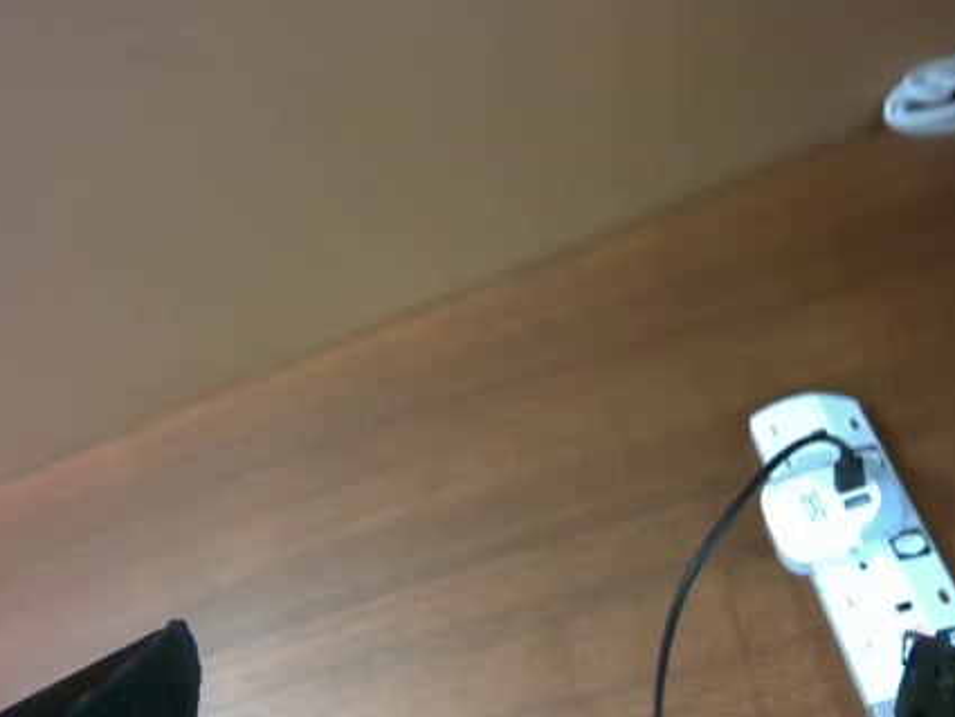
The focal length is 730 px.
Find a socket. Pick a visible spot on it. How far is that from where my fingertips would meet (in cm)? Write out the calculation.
Where the fingertips would meet: at (549, 669), depth ≈ 9.5 cm
Socket: at (888, 594), depth ≈ 37.8 cm
Ahead = object depth - fingertip depth = 37.8 - 9.5 = 28.3 cm
Right of the fingertips ≈ 17.6 cm
Down from the fingertips ≈ 6.6 cm
Total distance = √(ahead² + right² + down²) = √(28.3² + 17.6² + 6.6²) = 34.0 cm
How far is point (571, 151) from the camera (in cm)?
51.9
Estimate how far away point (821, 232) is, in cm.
53.6
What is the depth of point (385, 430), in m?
0.560
